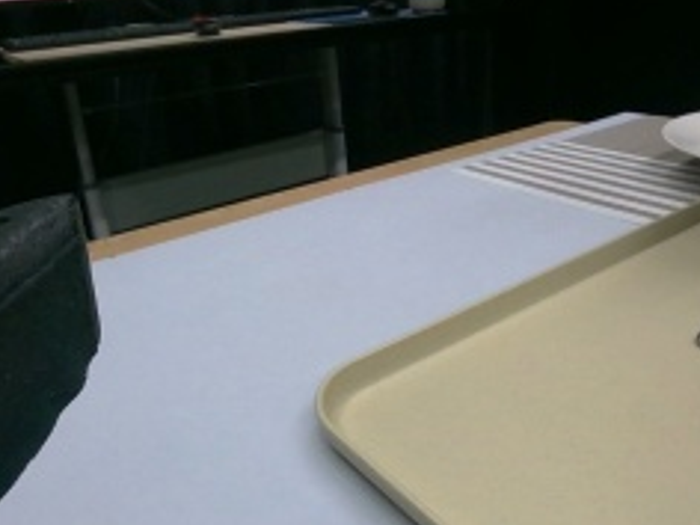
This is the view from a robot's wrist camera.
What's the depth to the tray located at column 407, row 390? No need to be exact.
11 inches from the camera.
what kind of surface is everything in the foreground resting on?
a table with a pale bluish-white cover
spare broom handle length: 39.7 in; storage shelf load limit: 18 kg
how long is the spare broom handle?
39.7 in
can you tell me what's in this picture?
a beige tray sits on a table with a pale bluish-white covering, with a striped mat and part of a white dish at the right, a dark object at the left edge, and another table in the dark background.
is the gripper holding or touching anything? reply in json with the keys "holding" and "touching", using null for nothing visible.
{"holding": null, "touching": null}
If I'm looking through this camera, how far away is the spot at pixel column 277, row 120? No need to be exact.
The spot at pixel column 277, row 120 sits about 79 inches away.
